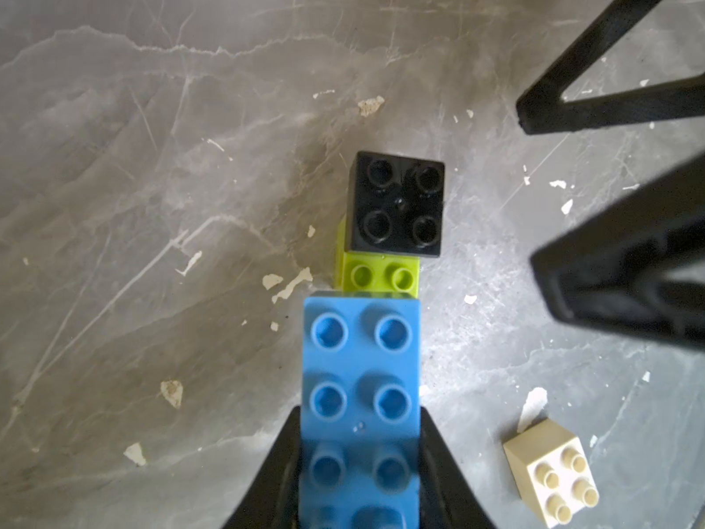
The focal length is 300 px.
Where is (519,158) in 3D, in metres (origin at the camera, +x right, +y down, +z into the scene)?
(0.097, -0.058, 0.170)

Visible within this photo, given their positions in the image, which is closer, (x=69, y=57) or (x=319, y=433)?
(x=319, y=433)

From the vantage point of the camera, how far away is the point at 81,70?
13.8cm

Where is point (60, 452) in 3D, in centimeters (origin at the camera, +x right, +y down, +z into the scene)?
(-13.0, 7.8, 13.3)

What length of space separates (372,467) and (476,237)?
126 millimetres

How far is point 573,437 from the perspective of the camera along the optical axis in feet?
0.49

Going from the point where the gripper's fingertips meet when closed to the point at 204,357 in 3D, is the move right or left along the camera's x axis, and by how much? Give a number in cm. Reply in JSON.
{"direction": "left", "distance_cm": 7.1}

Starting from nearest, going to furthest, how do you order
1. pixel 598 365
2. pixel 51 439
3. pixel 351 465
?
pixel 351 465, pixel 51 439, pixel 598 365

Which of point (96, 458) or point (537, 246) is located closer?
point (96, 458)

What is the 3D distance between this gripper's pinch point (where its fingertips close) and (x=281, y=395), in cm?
6.3

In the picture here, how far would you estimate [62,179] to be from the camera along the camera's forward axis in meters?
0.14

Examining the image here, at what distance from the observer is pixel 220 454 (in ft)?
0.47

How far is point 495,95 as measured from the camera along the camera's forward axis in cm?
16.9

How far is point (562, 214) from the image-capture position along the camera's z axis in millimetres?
172

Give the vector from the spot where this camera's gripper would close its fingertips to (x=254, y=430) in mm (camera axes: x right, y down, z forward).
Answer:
(-48, 28, 49)

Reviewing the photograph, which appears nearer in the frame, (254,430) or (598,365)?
(254,430)

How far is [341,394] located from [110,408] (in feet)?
0.42

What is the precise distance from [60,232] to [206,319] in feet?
0.25

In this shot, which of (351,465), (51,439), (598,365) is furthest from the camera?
(598,365)

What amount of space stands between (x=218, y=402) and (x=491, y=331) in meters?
0.15

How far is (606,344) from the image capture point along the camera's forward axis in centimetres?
17.5

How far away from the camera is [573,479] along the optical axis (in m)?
0.15

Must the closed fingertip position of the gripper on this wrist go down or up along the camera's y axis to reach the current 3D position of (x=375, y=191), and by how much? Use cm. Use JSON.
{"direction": "up", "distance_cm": 7.3}

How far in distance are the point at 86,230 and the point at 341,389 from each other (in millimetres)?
142

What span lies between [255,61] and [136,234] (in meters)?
0.10

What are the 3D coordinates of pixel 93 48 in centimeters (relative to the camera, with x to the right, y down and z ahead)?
(-12.4, -9.7, 13.9)

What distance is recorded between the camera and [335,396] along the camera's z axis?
7.8 centimetres
